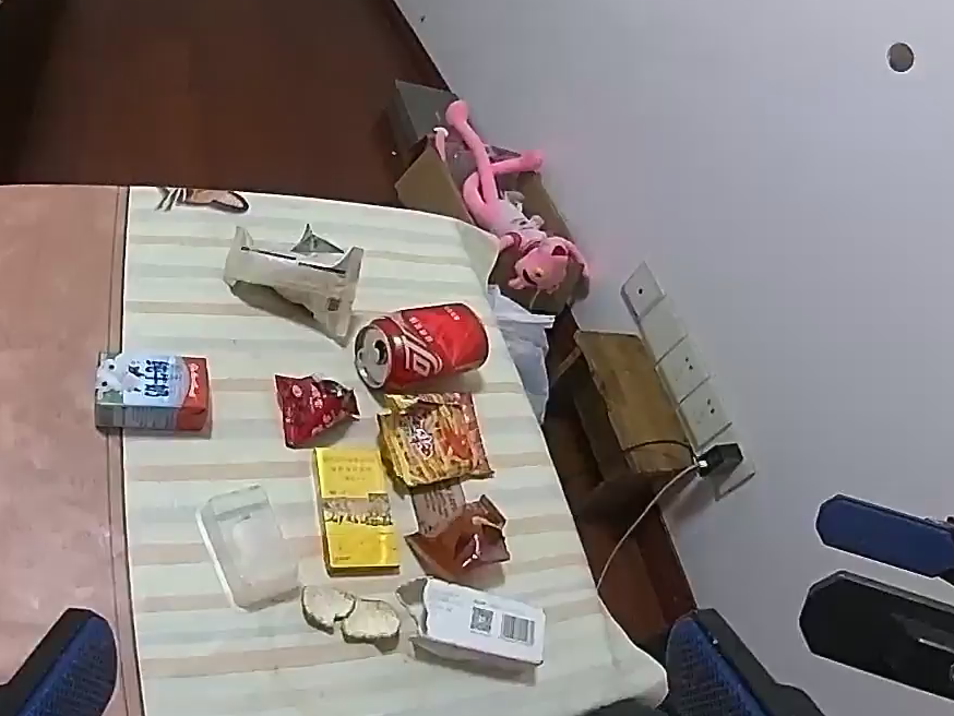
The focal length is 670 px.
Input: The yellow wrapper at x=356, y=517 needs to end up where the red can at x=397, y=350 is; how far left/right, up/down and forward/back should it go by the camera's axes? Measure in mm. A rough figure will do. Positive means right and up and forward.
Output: +32, +132, +46
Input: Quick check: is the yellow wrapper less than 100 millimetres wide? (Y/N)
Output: Y
